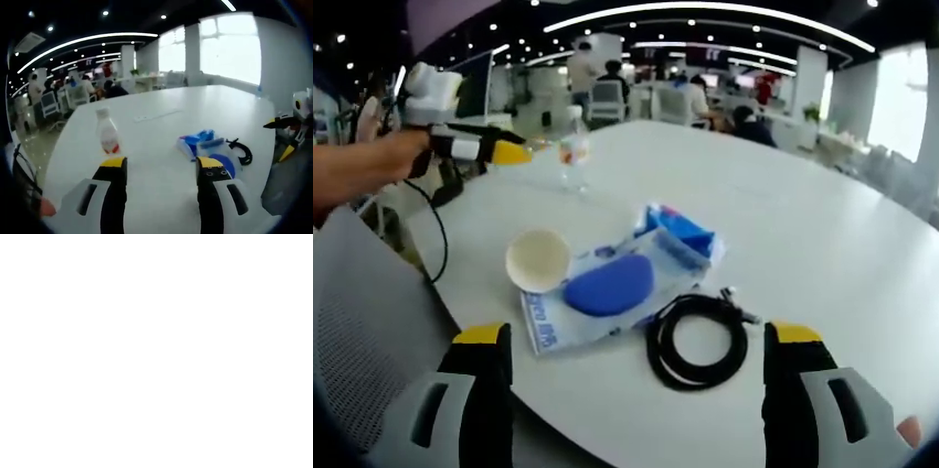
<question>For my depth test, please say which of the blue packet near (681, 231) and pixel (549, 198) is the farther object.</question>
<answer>That's pixel (549, 198).</answer>
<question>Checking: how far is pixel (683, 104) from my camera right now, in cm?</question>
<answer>It's 222.0cm away.</answer>
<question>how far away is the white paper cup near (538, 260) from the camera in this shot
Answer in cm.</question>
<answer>Maybe 24.5cm.</answer>
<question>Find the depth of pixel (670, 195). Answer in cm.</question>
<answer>That's 47.0cm.</answer>
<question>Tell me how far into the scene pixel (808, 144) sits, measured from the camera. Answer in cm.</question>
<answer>Maybe 238.9cm.</answer>
